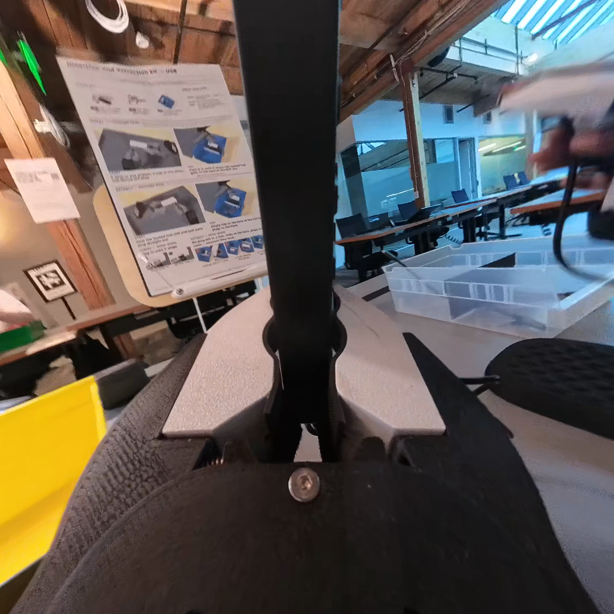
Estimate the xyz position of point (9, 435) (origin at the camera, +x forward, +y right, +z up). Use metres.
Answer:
(0.268, -0.309, -0.133)

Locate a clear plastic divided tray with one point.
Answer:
(498, 292)

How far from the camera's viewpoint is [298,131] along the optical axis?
0.205 ft

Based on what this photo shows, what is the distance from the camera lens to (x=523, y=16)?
4.474m

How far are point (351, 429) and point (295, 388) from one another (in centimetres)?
3.8

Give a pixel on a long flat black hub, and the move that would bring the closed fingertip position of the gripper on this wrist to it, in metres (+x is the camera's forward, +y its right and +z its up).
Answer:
[289,166], offset (-0.077, -0.004, 0.027)

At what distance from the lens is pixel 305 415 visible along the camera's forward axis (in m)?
0.110

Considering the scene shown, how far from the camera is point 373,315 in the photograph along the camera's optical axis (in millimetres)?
102

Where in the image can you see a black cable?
[561,216]

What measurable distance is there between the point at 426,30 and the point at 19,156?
15.939ft

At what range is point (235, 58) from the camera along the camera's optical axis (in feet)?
11.922

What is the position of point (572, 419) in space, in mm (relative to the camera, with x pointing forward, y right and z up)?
(213, 220, -93)

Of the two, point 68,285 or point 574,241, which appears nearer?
point 574,241

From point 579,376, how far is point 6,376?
2.003m

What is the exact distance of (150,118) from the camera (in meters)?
0.490

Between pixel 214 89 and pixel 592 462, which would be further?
pixel 214 89

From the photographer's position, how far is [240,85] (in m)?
3.902

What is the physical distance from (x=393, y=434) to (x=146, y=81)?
71.6 cm

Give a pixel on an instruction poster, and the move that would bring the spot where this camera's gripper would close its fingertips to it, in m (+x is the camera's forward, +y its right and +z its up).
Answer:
[159,172], offset (0.340, -0.276, 0.242)

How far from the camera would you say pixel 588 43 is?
4.504m

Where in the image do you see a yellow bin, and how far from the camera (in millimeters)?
(46, 465), 282 millimeters
